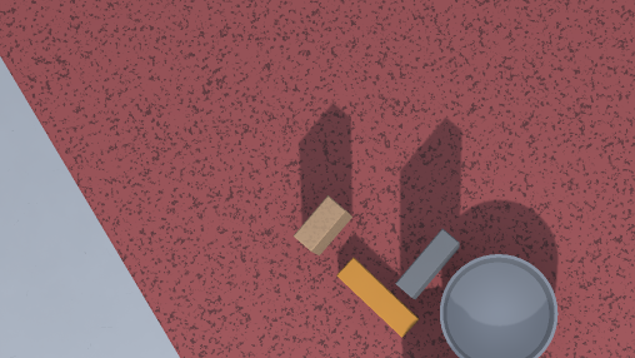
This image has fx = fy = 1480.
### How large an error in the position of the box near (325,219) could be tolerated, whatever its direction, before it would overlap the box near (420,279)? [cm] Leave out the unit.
6.3

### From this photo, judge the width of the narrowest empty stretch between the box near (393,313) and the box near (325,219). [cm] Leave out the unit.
2.1

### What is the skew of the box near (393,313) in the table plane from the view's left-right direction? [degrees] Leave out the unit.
44

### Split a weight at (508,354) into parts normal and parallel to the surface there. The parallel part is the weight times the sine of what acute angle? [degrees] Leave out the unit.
0

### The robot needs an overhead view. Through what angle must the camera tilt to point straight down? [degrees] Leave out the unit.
8

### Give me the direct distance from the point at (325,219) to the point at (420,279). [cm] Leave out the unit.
8.4

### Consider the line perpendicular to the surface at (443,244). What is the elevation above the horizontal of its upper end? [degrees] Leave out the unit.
90

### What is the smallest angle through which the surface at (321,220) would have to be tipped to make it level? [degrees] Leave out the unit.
0

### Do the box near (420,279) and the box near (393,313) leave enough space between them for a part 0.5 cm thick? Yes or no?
yes

